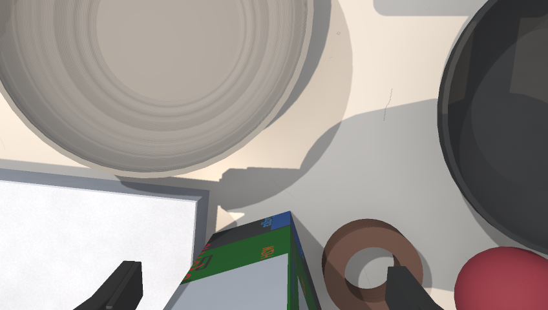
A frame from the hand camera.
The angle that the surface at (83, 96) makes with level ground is 42 degrees.
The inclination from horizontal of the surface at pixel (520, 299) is 36 degrees.
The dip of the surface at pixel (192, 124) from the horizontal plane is 41 degrees.
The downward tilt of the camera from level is 84 degrees.
